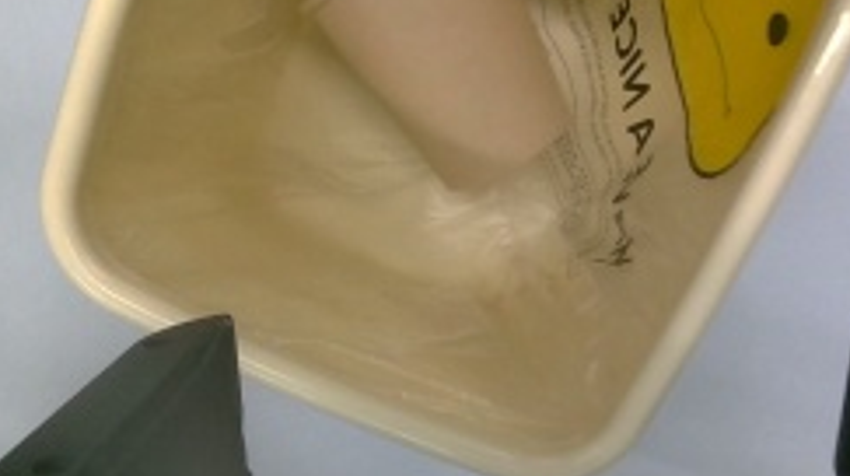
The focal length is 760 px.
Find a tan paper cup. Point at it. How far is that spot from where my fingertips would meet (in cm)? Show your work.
Where the fingertips would meet: pixel (531, 351), depth ≈ 11.2 cm
Tan paper cup: pixel (418, 12), depth ≈ 22.5 cm
Ahead = object depth - fingertip depth = 22.5 - 11.2 = 11.3 cm
Right of the fingertips ≈ -2.5 cm
Down from the fingertips ≈ -9.4 cm
Straight-line distance = sqrt(ahead^2 + right^2 + down^2) = sqrt(11.3^2 + (-2.5)^2 + (-9.4)^2) = 14.9 cm
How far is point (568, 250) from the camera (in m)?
0.308
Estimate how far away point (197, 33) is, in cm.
20.7
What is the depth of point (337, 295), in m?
0.269
